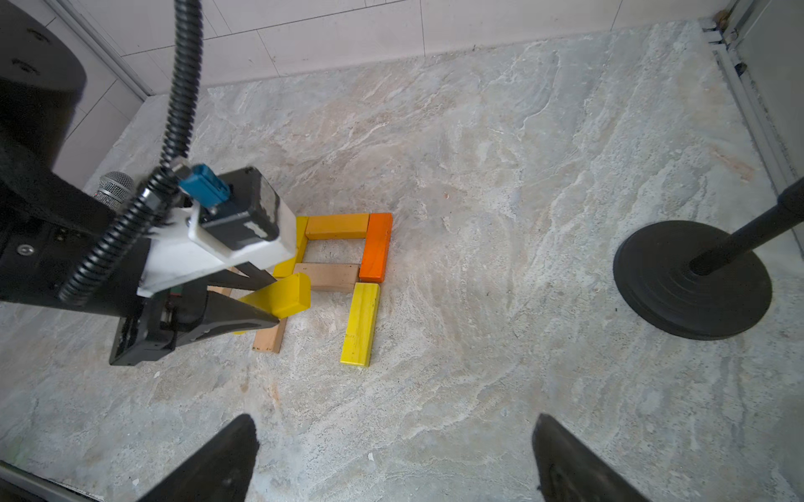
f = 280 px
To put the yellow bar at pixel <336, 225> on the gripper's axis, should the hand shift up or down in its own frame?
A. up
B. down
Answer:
B
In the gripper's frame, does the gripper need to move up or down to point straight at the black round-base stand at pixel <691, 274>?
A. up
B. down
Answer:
B
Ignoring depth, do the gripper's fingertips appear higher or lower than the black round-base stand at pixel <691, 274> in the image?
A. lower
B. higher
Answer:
A
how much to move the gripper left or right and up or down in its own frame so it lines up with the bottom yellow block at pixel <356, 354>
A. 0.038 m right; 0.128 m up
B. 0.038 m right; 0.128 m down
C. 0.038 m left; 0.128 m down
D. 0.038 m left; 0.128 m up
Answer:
C
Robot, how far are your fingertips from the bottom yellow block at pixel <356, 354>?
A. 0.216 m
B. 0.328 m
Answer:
A
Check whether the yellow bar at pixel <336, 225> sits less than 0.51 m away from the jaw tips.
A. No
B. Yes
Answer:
B
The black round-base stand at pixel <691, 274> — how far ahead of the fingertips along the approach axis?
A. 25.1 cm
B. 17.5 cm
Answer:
B
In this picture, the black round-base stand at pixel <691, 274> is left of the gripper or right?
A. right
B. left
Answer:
A
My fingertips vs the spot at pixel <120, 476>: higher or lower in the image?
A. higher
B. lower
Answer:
A
